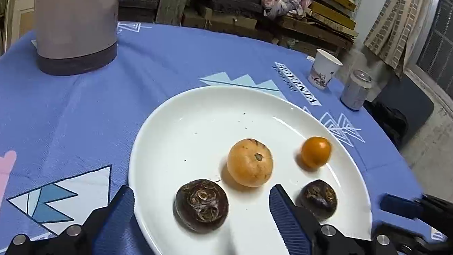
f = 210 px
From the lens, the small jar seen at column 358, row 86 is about 389 millimeters away.
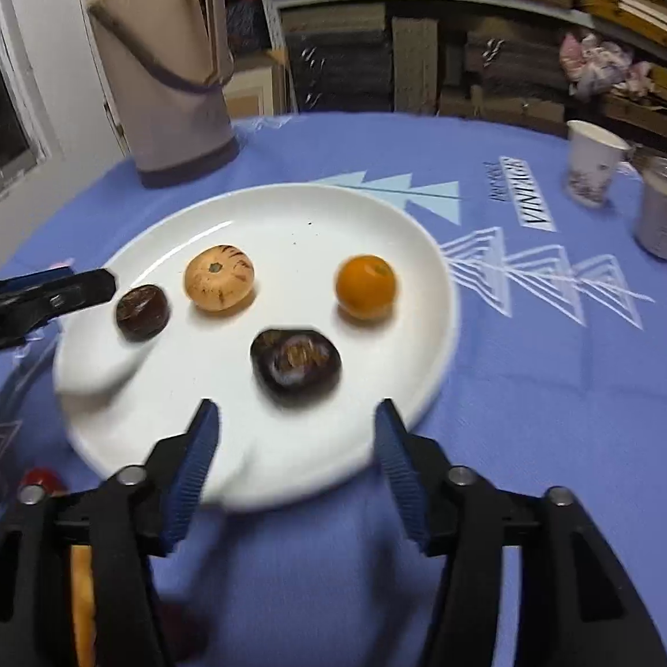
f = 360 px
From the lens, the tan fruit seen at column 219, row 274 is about 220 millimeters away.
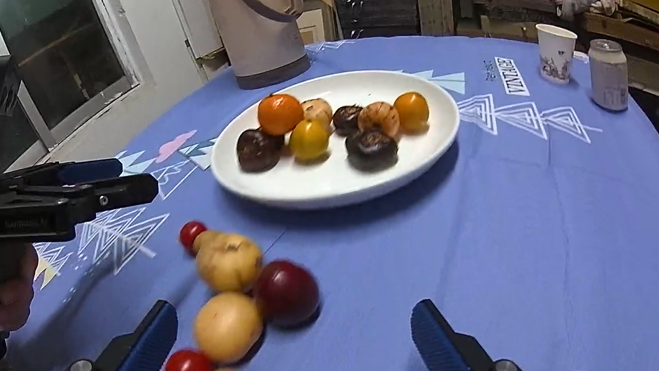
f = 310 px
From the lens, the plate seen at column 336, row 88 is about 390 millimeters away.
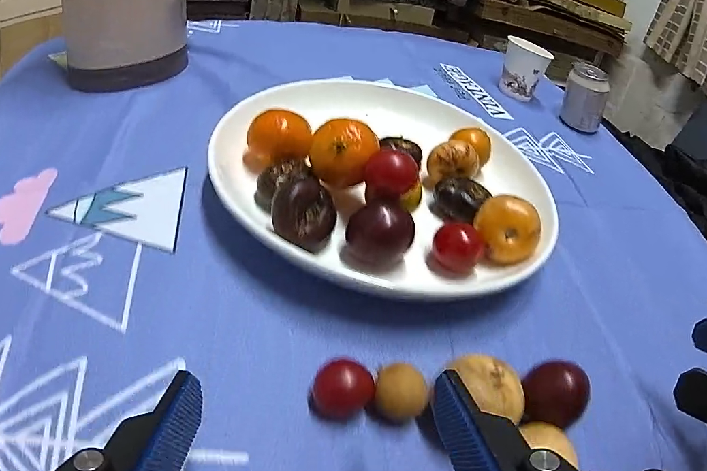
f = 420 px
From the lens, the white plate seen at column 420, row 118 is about 375 millimeters away.
